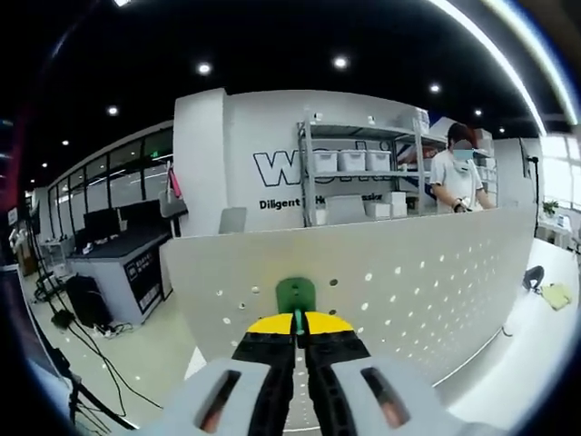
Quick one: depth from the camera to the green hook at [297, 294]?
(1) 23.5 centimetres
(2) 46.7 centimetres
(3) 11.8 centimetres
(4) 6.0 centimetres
(3)
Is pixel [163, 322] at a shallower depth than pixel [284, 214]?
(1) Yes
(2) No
(1)
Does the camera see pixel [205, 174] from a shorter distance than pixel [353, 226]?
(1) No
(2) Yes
(1)
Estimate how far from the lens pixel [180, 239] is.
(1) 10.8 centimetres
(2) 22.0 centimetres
(1)
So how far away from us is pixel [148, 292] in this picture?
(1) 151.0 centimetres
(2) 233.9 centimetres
(1)
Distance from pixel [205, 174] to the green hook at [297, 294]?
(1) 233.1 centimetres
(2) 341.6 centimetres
(1)
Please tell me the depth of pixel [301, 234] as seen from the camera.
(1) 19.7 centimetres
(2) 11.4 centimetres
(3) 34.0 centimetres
(2)
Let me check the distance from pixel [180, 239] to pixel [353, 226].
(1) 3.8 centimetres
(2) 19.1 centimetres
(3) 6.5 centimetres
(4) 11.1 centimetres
(4)
